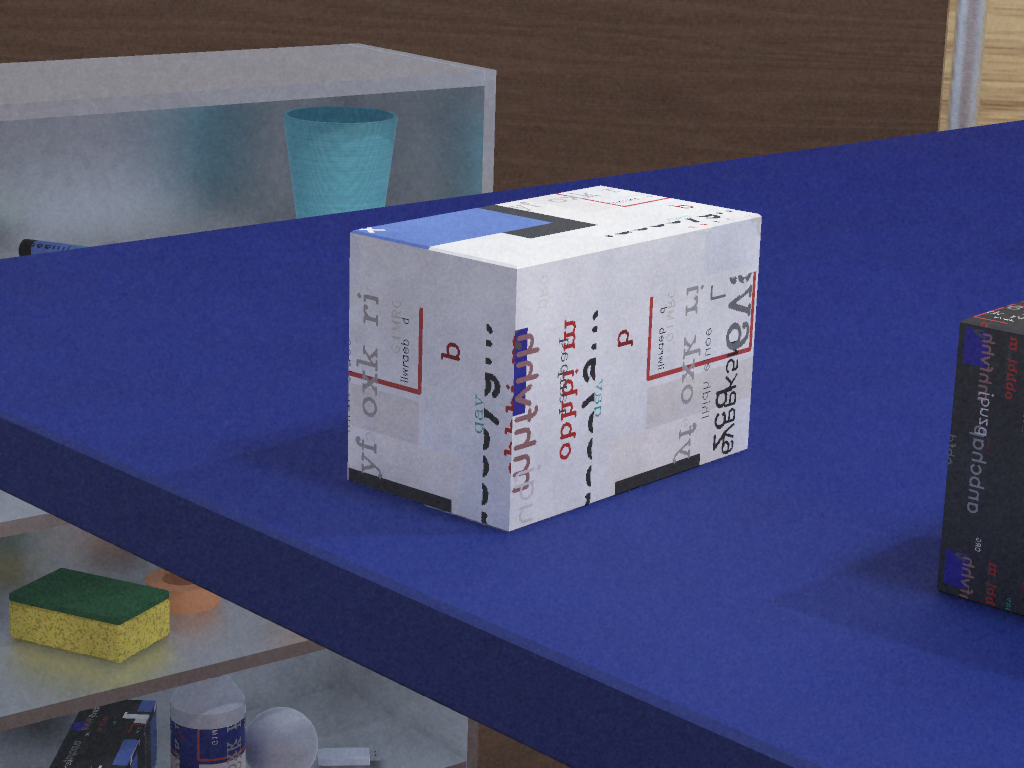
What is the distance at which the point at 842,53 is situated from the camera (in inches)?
119.04

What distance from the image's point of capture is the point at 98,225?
5.377 feet

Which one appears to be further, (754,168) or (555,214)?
(754,168)

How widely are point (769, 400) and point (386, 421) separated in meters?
0.18

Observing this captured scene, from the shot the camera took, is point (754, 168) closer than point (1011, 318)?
No

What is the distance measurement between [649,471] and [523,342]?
0.08 m

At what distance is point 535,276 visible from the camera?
620 millimetres

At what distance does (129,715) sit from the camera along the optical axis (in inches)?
65.50

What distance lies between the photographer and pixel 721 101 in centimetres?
306.2

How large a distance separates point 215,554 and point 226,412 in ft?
0.33

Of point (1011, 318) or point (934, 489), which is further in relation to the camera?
point (934, 489)

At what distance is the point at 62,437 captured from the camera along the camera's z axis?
2.345 ft

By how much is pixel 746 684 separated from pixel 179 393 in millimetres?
302

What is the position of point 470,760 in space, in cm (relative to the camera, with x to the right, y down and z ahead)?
(-3.3, 30.4, 175.1)

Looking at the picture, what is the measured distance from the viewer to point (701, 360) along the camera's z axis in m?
0.69

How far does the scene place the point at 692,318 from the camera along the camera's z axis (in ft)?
2.24

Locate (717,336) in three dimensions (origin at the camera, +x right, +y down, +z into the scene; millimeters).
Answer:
(66, -15, 695)
